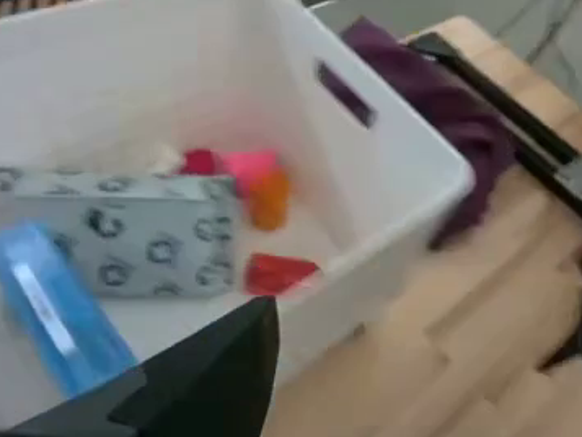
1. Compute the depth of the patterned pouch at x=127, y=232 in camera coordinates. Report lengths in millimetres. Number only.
493
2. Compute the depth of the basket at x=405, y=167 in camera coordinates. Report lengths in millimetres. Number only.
428
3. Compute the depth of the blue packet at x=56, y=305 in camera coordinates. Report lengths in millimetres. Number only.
415
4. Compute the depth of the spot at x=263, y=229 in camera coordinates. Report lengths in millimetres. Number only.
582
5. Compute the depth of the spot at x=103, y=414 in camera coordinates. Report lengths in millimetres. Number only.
65
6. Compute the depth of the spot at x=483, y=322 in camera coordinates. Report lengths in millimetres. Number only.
571
